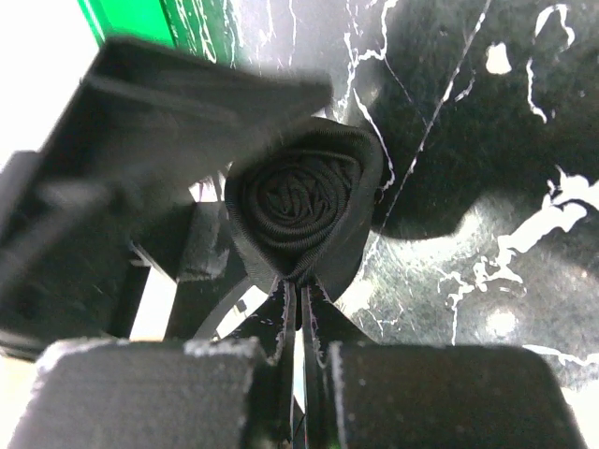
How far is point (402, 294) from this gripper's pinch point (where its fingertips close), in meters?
0.06

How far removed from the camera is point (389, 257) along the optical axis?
0.570ft

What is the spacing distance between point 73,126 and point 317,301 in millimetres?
89

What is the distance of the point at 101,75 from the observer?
0.383 feet

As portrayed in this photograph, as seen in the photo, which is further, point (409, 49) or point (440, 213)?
point (440, 213)

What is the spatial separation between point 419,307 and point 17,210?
154 mm

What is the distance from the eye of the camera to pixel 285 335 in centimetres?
8.3

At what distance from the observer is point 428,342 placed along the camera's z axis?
17.7 centimetres

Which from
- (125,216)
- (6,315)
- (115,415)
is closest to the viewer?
(115,415)

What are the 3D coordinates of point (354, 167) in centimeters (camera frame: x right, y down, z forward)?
(1.9, -2.2, 13.4)

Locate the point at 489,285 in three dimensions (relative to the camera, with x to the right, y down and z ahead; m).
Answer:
(0.062, 0.019, 0.122)

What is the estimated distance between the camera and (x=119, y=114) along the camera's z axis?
12.0 centimetres

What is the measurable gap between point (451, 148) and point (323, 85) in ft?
0.16

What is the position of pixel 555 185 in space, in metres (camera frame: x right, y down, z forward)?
(0.060, -0.010, 0.087)

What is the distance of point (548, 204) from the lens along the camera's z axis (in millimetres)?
90

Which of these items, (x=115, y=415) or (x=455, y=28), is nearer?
(x=115, y=415)

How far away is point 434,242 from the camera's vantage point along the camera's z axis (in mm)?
138

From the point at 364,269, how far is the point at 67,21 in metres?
0.66

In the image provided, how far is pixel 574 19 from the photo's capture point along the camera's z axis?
0.07 meters

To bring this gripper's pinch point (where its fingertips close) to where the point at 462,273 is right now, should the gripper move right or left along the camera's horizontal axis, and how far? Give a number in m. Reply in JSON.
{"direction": "right", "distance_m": 0.059}

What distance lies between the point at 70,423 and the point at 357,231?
11.6cm

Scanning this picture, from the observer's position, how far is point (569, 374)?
10.8cm

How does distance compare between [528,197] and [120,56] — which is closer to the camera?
[528,197]

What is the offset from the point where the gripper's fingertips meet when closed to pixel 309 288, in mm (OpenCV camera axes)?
(4, 0, -28)

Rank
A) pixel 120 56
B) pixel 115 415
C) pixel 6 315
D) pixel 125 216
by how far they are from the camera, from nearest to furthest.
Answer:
pixel 115 415 < pixel 6 315 < pixel 125 216 < pixel 120 56

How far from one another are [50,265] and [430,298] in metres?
0.14

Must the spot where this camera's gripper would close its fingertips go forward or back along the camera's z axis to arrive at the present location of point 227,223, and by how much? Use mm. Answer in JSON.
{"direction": "forward", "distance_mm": 46}
